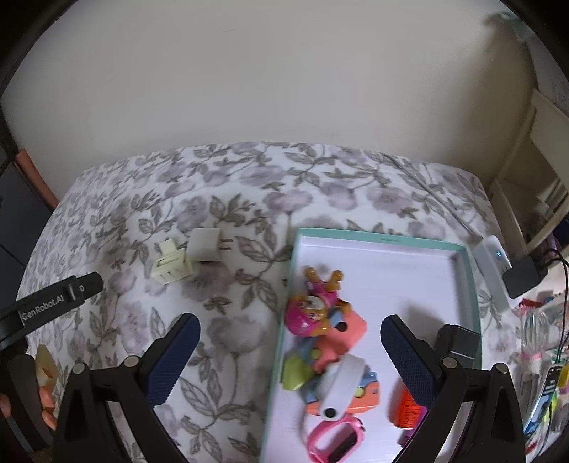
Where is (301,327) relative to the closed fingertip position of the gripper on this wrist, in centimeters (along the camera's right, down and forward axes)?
(1.0, 3.0, 5.5)

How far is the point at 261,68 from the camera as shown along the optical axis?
28.9cm

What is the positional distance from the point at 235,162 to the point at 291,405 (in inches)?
15.40

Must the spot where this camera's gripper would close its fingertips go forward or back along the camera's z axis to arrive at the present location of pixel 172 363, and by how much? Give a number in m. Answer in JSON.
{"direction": "back", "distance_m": 0.056}

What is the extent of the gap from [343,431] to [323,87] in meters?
0.492

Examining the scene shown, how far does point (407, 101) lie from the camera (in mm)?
287

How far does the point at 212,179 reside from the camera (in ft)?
1.182

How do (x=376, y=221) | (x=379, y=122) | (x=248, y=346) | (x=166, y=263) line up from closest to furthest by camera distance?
(x=248, y=346) → (x=166, y=263) → (x=376, y=221) → (x=379, y=122)

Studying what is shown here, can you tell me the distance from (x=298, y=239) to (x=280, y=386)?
0.529 feet

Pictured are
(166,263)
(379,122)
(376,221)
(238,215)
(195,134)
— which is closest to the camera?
(166,263)

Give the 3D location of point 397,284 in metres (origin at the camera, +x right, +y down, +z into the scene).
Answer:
(0.129, 0.039, 0.236)

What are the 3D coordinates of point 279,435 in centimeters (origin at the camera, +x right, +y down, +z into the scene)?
(-0.9, 18.5, 16.3)

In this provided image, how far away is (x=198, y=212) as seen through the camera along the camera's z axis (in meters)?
0.321

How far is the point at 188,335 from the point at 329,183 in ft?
0.986

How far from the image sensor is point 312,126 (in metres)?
0.375

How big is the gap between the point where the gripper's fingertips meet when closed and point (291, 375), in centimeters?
10.0

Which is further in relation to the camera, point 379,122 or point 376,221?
point 379,122

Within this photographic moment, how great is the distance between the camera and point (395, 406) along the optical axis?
0.543 ft

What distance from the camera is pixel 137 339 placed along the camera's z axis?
22.3 centimetres

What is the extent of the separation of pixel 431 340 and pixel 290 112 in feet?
1.415

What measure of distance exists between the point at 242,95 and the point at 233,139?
10.6 cm

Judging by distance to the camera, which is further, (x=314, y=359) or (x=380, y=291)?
(x=380, y=291)

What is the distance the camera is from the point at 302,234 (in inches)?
10.14

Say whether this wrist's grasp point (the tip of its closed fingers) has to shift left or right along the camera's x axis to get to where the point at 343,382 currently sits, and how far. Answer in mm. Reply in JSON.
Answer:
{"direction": "right", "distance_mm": 38}

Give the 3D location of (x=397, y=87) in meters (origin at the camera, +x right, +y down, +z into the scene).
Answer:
(0.191, -0.289, 0.270)

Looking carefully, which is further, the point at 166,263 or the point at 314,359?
the point at 166,263

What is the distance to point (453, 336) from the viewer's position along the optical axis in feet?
0.478
